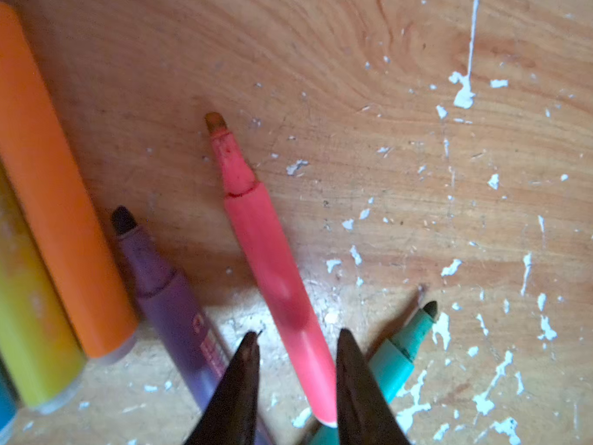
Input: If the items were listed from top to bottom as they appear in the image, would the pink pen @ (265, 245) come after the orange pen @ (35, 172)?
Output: yes
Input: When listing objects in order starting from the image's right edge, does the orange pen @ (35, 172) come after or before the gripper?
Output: after
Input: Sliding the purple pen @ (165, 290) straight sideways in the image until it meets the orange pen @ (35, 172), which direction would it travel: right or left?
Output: left
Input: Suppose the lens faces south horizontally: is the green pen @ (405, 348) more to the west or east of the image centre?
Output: west
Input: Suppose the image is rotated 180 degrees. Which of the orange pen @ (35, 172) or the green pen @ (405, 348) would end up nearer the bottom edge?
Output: the orange pen
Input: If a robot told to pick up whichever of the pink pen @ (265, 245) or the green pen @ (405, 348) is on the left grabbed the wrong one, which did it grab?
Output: the green pen
